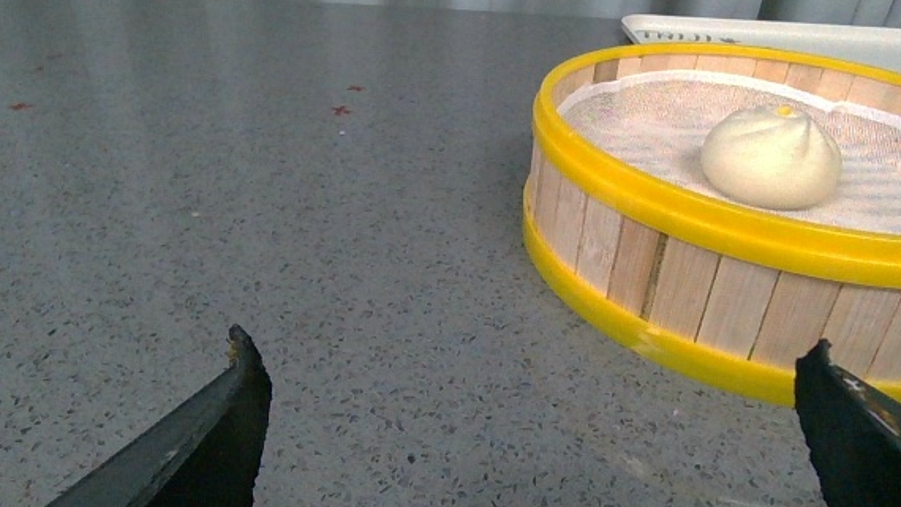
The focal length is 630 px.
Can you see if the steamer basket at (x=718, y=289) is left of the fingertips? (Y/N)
N
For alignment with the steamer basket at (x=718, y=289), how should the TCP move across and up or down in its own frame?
0.071 meters to the right, 0.045 meters down
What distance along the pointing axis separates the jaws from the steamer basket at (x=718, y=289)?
~0.091 meters
